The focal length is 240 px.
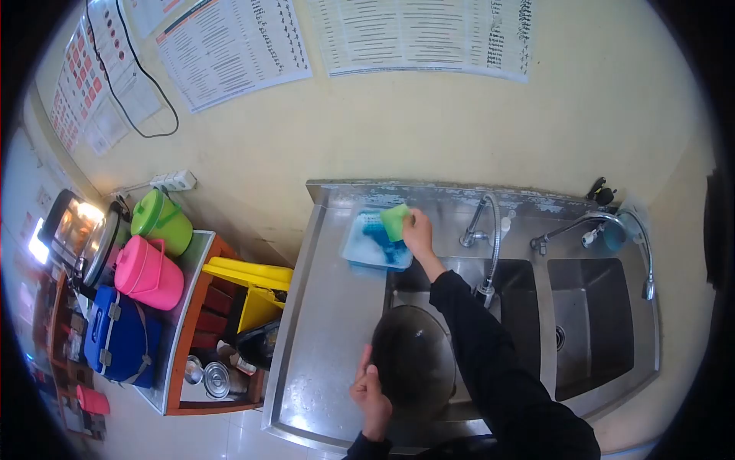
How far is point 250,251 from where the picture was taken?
4.103 ft

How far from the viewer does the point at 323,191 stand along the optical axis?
0.772 metres

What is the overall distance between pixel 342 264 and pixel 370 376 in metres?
0.365

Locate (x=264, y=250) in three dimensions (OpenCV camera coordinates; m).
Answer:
(-0.533, 0.120, 1.213)

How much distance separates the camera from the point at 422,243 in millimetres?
466

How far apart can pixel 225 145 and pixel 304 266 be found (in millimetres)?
486

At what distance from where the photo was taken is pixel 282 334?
1.829 ft

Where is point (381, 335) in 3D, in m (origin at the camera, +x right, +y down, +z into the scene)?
(0.039, 0.221, 0.454)

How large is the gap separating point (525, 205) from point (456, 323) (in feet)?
2.081

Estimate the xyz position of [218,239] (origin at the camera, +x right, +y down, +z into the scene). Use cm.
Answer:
(-59.2, 4.5, 84.3)

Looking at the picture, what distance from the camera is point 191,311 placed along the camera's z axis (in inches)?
26.82

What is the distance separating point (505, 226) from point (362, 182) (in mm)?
423

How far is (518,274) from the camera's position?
2.256ft

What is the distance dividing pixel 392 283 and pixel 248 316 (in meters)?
0.662

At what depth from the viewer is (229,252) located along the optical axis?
913 mm

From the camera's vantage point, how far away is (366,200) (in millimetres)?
739

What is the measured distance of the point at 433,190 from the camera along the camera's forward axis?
2.128 ft

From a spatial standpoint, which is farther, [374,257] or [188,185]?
[188,185]

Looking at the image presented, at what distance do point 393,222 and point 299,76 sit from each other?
40.7 cm

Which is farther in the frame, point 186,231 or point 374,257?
point 186,231
